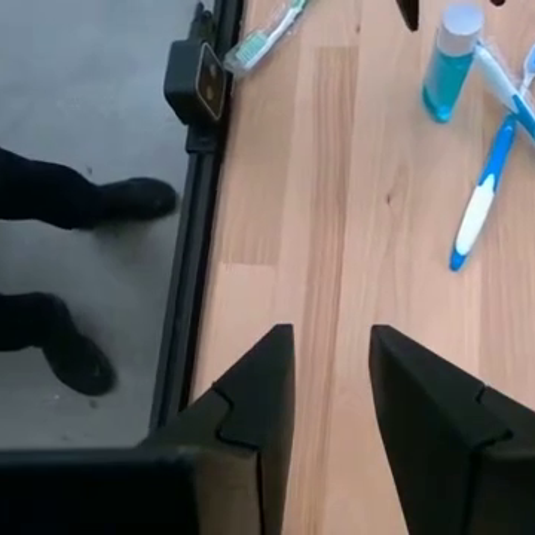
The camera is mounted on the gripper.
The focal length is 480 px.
Question: How does the arm need to move the fingertips, in the gripper frame, to reach the blue bottle? Roughly is fine.
Answer: Right: 0.08 m, then up: 0.09 m, then forward: 0.20 m.

